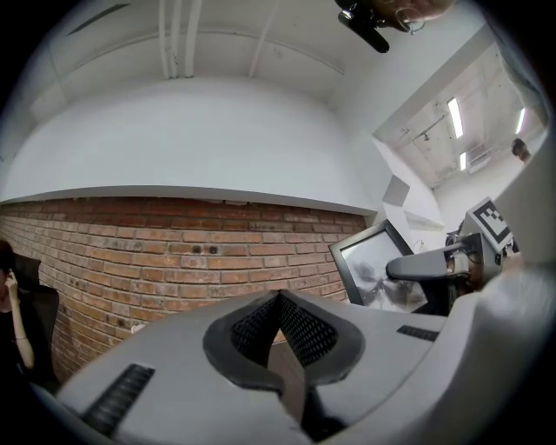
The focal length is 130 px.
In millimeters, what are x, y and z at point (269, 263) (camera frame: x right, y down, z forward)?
(-44, 193, 603)

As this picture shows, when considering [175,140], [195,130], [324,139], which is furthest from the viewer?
[324,139]

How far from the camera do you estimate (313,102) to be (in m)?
1.267

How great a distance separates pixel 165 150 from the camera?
0.453 meters

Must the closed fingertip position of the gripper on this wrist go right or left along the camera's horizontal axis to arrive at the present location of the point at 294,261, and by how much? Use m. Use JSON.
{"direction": "right", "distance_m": 0.069}

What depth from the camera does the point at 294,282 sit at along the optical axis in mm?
610

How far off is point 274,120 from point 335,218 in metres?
0.821

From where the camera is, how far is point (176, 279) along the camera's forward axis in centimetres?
43.9

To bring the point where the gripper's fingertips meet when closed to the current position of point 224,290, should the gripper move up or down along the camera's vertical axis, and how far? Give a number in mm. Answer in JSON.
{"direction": "down", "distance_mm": 233}

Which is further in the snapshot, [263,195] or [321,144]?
[321,144]

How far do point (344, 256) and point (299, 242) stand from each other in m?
0.522

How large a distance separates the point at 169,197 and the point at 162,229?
0.161 metres

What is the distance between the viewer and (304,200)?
25.44 inches

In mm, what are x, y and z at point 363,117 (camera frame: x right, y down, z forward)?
(870, -1088, 990)

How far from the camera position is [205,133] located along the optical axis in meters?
0.558

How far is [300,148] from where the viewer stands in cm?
76.1

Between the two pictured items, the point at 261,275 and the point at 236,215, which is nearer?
the point at 261,275

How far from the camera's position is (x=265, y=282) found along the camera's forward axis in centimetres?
56.8

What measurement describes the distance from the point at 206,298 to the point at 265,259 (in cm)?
31.2

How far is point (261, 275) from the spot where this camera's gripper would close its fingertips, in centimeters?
50.6

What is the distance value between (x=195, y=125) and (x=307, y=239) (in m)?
0.903

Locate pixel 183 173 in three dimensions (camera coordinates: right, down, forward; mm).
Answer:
(-398, -209, 457)

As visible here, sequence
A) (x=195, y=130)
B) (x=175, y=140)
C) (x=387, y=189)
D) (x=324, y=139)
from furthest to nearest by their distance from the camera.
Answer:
(x=324, y=139) > (x=387, y=189) > (x=195, y=130) > (x=175, y=140)

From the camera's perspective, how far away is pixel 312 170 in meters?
0.720

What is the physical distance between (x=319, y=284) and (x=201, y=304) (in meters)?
0.572

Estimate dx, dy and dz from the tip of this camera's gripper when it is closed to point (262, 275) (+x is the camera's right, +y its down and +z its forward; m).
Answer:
(-0.082, 0.189, 0.463)
